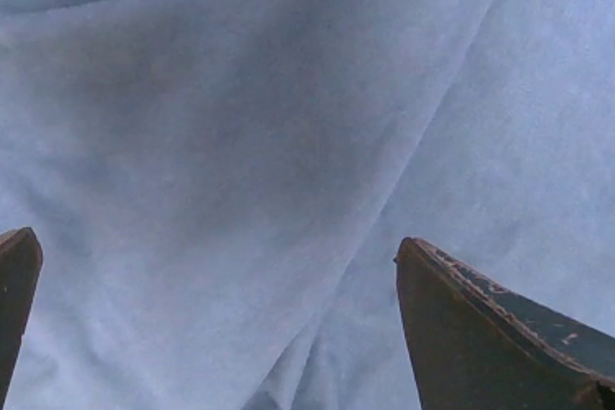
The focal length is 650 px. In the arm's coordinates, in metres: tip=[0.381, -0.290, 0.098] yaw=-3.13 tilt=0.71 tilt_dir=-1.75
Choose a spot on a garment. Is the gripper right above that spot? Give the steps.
Garment: pixel (313, 20)
Where the gripper would land: (192, 189)
Error right in the picture ≈ 0.036 m
Error up in the picture ≈ 0.055 m
Picture right, in the arm's axes = (cos(yaw), sin(yaw)) = (cos(-3.13), sin(-3.13)) = (-1.000, -0.012)
Picture up, in the arm's axes = (-sin(yaw), cos(yaw)) = (0.012, -1.000)
Move = error right * picture right + error up * picture up = 0.036 * (-1.000, -0.012) + 0.055 * (0.012, -1.000) = (-0.035, -0.055) m
Goal = tip + move = (0.381, -0.290) + (-0.035, -0.055) = (0.346, -0.345) m
Length of the move = sqrt((-0.035)^2 + (-0.055)^2) = 0.065 m
Lined up (within 0.02 m)? 0.065 >= 0.02, so no
